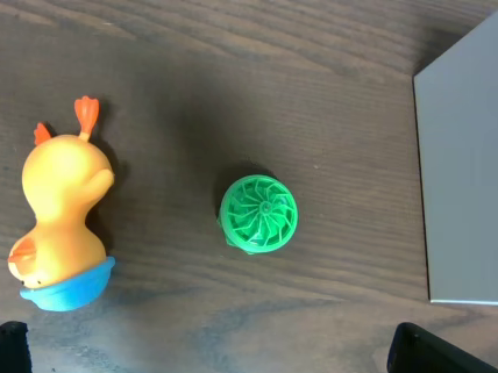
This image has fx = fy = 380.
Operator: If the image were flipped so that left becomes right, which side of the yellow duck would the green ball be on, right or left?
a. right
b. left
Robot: b.
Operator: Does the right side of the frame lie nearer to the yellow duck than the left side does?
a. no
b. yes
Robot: a.
